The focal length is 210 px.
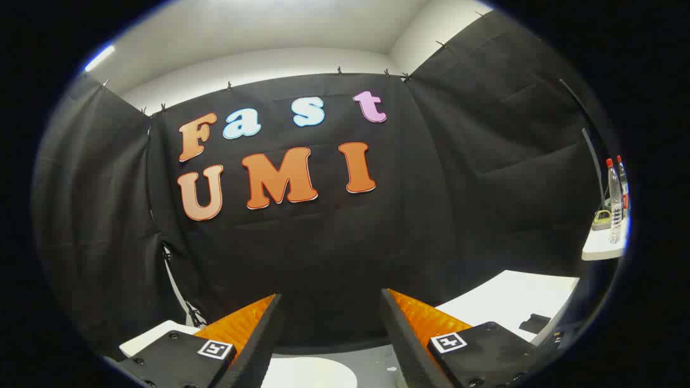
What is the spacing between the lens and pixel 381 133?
1246mm

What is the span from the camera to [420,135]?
4.210ft

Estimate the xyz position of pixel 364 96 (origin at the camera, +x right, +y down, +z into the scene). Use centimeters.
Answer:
(14.6, -77.6, 127.7)

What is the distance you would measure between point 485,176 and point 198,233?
1.842 meters

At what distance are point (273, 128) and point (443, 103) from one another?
1182mm

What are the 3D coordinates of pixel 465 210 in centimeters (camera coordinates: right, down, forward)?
(79.1, 10.3, 118.6)

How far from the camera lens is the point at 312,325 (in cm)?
109.6

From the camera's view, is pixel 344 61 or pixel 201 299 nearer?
pixel 201 299

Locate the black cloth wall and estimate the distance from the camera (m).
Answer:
(311, 248), 1.122 m

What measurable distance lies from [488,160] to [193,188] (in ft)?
6.082

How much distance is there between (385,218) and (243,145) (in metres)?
0.994

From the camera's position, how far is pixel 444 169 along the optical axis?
128.4 cm

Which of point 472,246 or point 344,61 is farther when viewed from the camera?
point 344,61

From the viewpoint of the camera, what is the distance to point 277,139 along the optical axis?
115.0 cm

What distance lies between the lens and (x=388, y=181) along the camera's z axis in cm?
121.5

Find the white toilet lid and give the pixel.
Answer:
[305,387]

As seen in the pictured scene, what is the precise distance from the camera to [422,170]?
1244 mm

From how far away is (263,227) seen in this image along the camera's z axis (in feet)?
3.600
